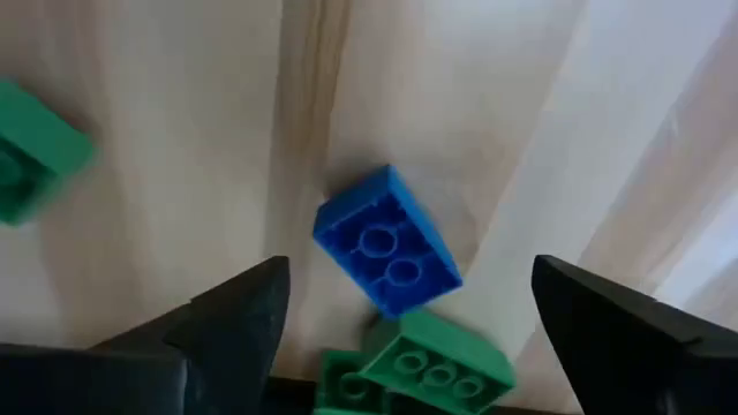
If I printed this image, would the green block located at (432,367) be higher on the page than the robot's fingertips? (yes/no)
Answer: No
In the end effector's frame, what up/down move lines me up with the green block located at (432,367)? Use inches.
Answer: Down 2.9 inches
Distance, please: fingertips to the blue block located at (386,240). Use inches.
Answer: Roughly 1.1 inches
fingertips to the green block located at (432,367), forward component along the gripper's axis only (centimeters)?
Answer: Roughly 4.0 centimeters
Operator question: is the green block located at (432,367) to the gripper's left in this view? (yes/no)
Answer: No
